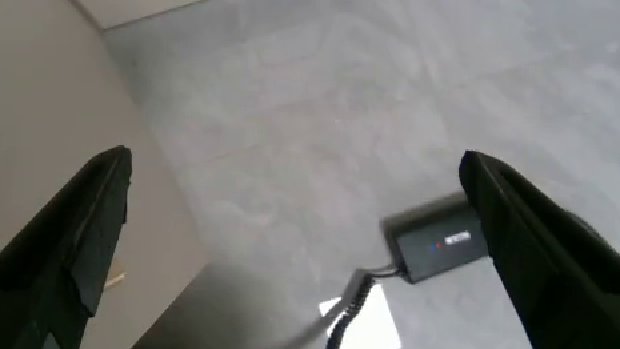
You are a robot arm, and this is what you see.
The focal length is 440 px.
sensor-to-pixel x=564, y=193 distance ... 31.5 inches
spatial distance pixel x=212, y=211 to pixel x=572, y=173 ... 24.7 inches
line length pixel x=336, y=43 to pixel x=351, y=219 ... 12.3 inches
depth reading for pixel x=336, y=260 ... 29.5 inches
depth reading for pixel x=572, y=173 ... 31.6 inches
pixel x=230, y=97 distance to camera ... 29.8 inches
